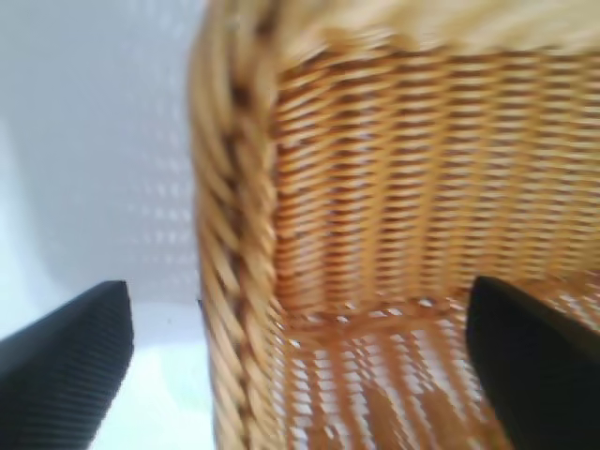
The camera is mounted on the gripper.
The extra depth of pixel (x=487, y=89) over pixel (x=79, y=308) is 103 millimeters.
The extra depth of pixel (x=500, y=195) over pixel (x=138, y=17) is 63 millimeters.
The extra depth of pixel (x=75, y=187) over pixel (x=541, y=379) is 96 millimeters.
The z-distance from the camera to pixel (x=546, y=435) is 91 millimeters.
Between pixel (x=541, y=379) and pixel (x=546, y=435), the distance is 10 millimeters.
A string stretched from pixel (x=138, y=17) to pixel (x=487, y=89) would measure 139 millimeters.
From pixel (x=75, y=187) to pixel (x=500, y=195) it is 185 millimeters.
